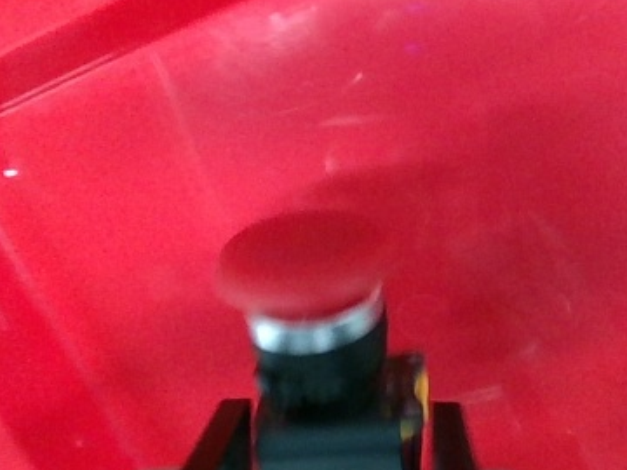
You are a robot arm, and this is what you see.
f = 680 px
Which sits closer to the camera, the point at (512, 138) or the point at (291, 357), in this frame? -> Measured from the camera, the closer of the point at (512, 138) and the point at (291, 357) is the point at (291, 357).
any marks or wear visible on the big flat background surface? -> Yes, there are faint pale scuffs and streaks along with some shiny glare spots.
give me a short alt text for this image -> Blurry close-up of a red mushroom-style push button
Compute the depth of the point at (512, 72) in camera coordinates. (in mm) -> The depth at the point at (512, 72) is 181 millimetres.
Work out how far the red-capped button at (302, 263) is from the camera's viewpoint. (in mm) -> The picture puts the red-capped button at (302, 263) at a depth of 142 millimetres.
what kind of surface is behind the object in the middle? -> It's a smooth, glossy red surface.
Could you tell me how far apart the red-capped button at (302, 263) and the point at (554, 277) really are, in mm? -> The estimated distance from the point at (554, 277) to the red-capped button at (302, 263) is 96 millimetres.
